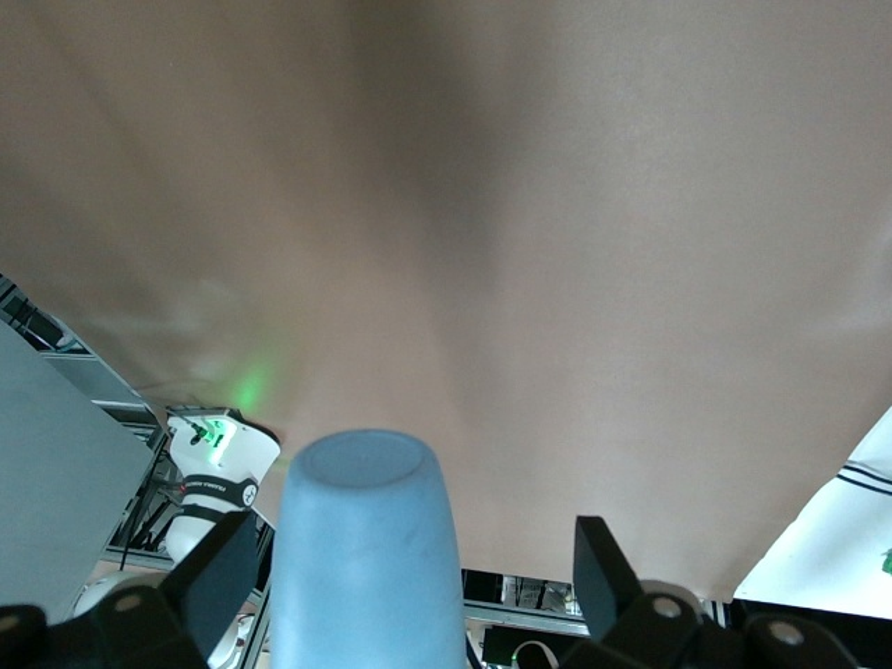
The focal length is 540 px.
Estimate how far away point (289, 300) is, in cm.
68.0
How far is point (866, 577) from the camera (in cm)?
105.2
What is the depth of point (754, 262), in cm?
51.6
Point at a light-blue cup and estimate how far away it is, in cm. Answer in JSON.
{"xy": [367, 572], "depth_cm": 13.1}
